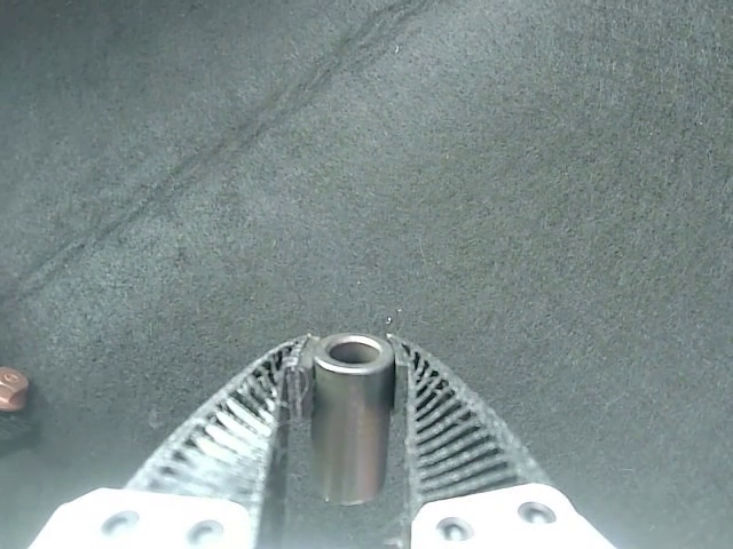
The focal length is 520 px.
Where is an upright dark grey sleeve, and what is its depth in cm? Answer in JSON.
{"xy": [354, 428], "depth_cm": 12.1}
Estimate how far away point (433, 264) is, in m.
0.219
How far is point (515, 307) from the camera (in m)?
0.212
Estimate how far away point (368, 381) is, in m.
0.117
